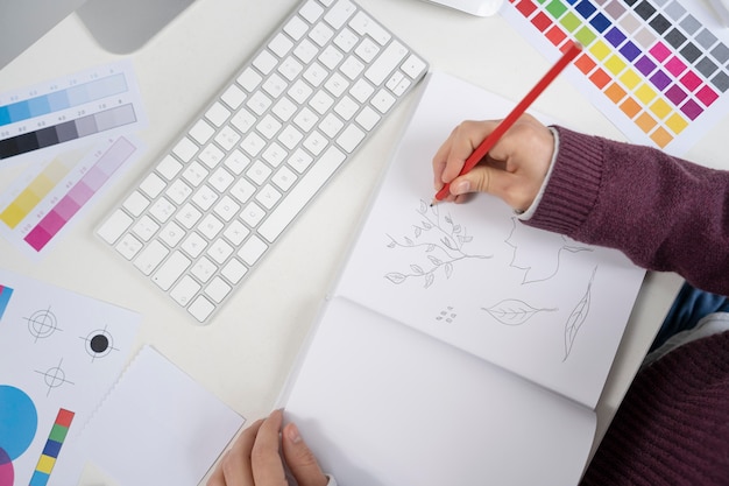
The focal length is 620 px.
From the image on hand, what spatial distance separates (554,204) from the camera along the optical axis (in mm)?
562

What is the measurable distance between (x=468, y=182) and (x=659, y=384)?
0.97 ft

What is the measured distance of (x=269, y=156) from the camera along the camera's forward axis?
0.60 meters

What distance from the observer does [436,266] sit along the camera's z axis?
59cm

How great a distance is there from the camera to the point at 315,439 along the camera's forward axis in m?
0.57

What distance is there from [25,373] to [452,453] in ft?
1.38

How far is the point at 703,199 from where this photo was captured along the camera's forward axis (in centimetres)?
57

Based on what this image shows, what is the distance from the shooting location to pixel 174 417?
0.61 meters

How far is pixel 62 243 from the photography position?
62 cm

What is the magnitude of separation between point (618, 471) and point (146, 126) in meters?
0.59

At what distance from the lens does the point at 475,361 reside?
22.8 inches

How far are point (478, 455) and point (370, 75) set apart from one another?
37cm

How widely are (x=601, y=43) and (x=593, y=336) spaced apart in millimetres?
290

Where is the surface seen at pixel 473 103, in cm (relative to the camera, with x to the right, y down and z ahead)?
(11, -14, 62)

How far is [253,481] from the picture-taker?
1.91ft

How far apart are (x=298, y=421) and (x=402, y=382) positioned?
0.10m

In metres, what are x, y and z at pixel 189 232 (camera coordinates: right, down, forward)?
(-0.17, -0.01, 0.60)

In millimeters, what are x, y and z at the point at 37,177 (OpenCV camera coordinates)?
(-327, -65, 625)
